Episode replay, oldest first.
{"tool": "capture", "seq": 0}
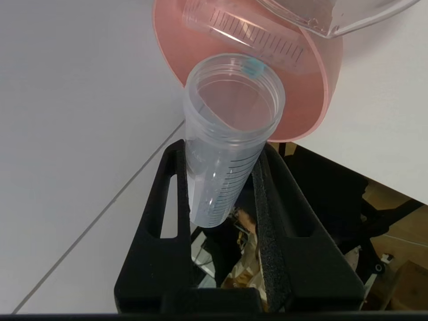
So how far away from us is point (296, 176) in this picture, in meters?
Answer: Approx. 0.877 m.
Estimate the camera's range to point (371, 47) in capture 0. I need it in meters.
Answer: Approx. 0.225 m.
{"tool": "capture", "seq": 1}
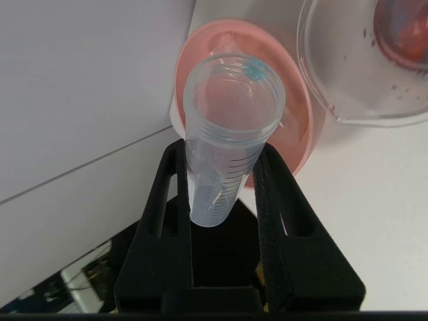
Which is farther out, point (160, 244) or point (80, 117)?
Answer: Point (80, 117).
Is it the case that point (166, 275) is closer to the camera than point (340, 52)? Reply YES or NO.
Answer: YES.
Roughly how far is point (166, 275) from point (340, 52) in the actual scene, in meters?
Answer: Approx. 0.242 m.
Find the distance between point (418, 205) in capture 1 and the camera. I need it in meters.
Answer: Approx. 0.254 m.
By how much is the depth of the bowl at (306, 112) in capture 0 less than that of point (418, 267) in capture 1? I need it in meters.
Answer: 0.050 m.
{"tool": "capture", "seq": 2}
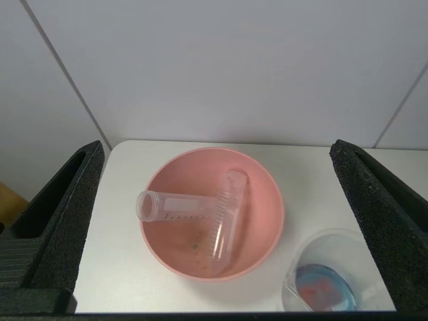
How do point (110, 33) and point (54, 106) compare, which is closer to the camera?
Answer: Point (110, 33).
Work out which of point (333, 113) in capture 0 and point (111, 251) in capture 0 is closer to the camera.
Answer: Point (333, 113) in capture 0.
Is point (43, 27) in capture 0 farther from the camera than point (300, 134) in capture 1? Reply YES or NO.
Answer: NO.
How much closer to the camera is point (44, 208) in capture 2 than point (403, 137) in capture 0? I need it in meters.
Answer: 0.191 m.
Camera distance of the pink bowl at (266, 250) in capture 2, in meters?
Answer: Approx. 0.279 m.
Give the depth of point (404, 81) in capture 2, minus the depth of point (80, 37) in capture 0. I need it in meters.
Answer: 0.070 m.
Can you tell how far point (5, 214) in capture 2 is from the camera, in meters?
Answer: Approx. 1.261 m.
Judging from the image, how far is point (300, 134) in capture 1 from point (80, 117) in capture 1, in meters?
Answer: Approx. 0.240 m.
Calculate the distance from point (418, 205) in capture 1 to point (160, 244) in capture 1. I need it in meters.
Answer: Approx. 0.258 m.
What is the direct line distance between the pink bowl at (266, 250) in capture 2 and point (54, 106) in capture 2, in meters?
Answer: Approx. 0.350 m.
